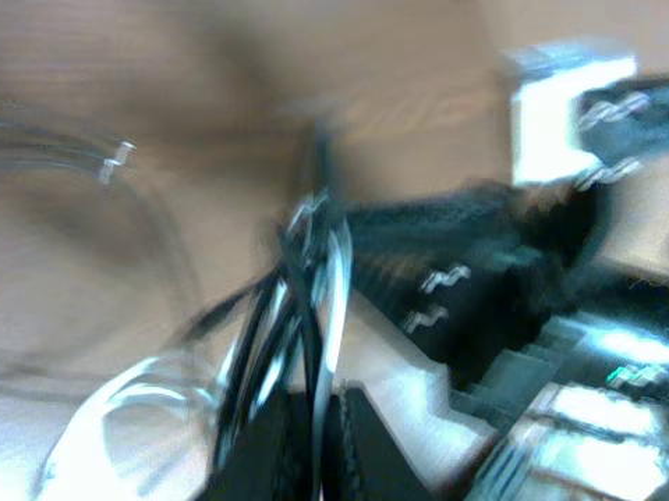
**Question:** Estimate depth: the spot at pixel (208, 454).
Options: 20.0 centimetres | 31.7 centimetres
**Answer:** 31.7 centimetres

**Question:** Length of the straight line joining the spot at pixel (378, 311) and the spot at pixel (208, 454)?
Options: 8.5 centimetres | 13.2 centimetres | 5.5 centimetres | 20.5 centimetres
**Answer:** 20.5 centimetres

**Question:** Please tell me the depth of the spot at pixel (407, 180) as seen from the camera.
Options: 83.7 centimetres | 128.0 centimetres | 35.8 centimetres | 54.8 centimetres
**Answer:** 54.8 centimetres

